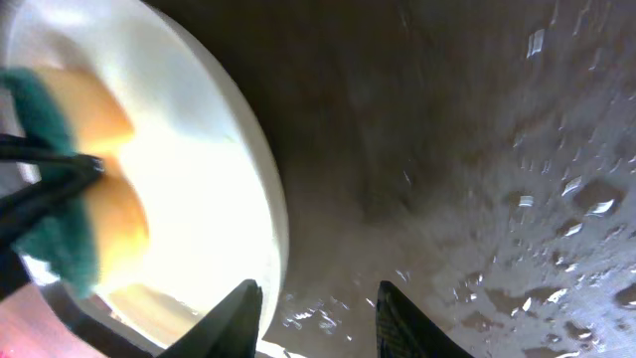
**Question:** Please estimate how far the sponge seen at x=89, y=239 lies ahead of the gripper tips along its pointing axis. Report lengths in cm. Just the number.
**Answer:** 6.3

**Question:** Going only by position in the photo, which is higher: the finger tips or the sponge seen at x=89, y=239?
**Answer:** the sponge seen at x=89, y=239

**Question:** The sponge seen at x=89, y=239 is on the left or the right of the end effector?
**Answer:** left

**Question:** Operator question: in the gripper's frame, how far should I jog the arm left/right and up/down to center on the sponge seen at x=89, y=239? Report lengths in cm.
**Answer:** left: 11.6; down: 2.6

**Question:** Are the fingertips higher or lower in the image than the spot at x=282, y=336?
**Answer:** higher

